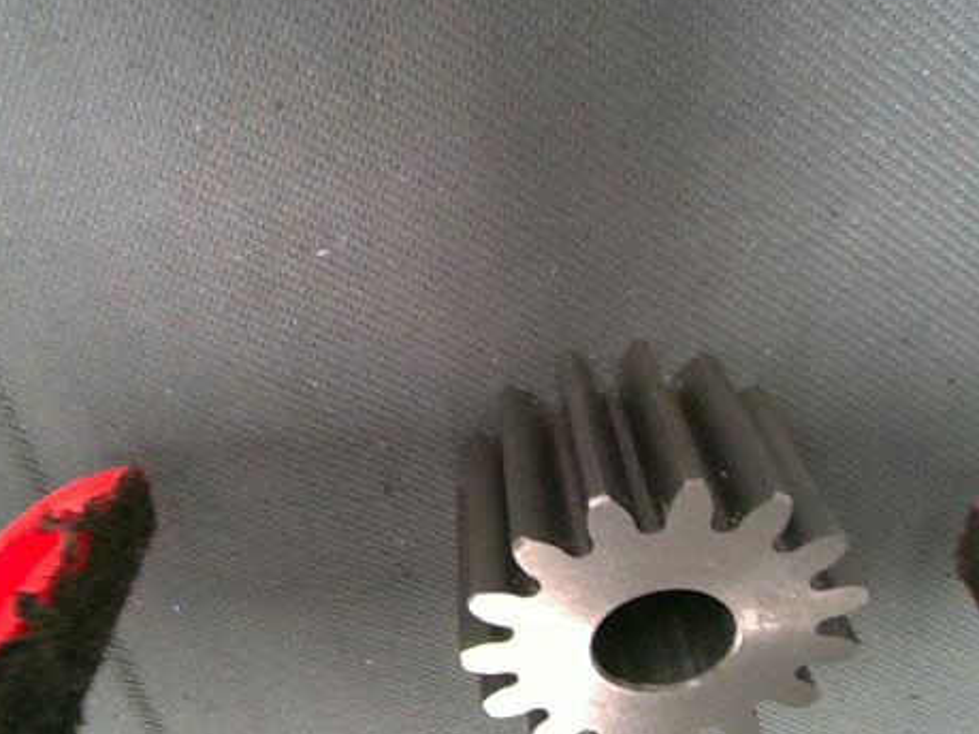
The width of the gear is 3.8 cm.
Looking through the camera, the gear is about 7.4 cm away.
